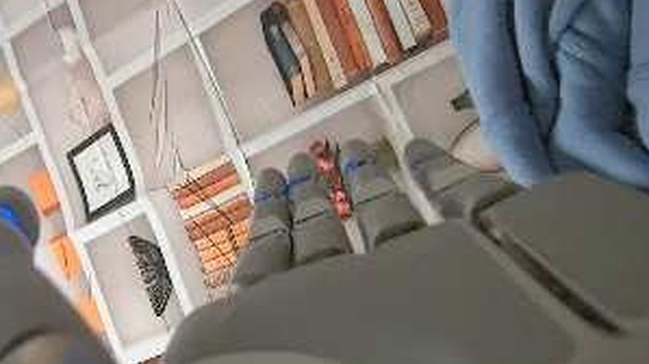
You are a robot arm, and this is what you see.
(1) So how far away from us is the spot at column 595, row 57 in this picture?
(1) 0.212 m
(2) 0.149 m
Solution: 1
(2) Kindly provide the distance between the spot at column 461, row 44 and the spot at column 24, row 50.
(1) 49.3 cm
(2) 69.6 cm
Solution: 2
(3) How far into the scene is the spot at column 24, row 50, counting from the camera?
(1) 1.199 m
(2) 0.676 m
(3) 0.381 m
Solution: 2
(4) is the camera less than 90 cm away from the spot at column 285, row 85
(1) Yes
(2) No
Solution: 1
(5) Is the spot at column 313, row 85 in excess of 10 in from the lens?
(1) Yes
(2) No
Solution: 1
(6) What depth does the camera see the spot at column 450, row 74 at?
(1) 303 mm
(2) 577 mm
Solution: 2
